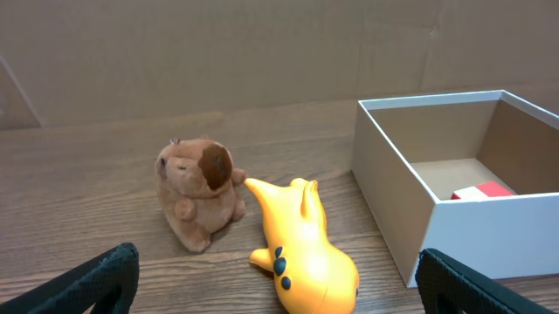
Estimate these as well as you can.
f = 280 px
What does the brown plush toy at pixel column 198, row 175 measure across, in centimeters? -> 8.7 cm
